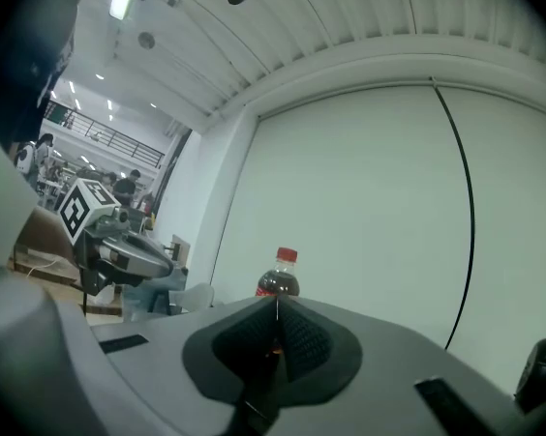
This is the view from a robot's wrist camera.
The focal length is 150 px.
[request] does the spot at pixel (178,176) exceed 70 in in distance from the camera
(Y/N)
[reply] Y
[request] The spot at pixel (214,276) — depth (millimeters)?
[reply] Depth: 1244 mm.
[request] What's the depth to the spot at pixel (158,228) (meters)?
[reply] 2.281 m or so.
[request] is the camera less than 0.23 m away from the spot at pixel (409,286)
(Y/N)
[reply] N
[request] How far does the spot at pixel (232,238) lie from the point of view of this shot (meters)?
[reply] Roughly 1.232 m.
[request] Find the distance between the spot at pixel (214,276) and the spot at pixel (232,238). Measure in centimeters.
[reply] Somewhere around 41.6 cm.
